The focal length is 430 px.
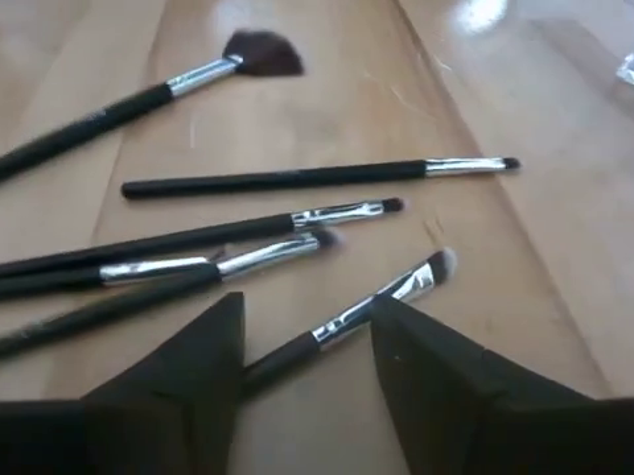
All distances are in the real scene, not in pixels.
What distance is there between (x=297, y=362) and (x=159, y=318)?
41 millimetres

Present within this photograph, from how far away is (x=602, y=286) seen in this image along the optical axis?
142 mm

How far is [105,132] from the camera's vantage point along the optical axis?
0.531 feet

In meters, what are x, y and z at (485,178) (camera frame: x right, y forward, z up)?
(0.063, 0.171, 0.022)

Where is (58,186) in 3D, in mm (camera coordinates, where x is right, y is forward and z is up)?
(-91, 142, 18)

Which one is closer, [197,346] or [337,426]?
[197,346]

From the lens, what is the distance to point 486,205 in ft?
0.530

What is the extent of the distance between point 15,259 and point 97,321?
3.6 centimetres

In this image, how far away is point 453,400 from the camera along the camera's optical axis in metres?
0.071

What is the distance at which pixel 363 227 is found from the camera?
14.9 cm

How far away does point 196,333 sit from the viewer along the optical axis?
7.8cm

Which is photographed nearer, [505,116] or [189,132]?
[189,132]

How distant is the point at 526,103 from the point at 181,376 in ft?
0.634

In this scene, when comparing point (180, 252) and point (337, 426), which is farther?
point (180, 252)

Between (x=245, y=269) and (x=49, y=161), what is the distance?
87mm

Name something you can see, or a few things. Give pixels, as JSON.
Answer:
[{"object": "silver-ferruled brush", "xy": [381, 293]}]

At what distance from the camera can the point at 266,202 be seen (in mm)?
154

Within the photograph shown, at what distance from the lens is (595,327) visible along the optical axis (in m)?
0.132
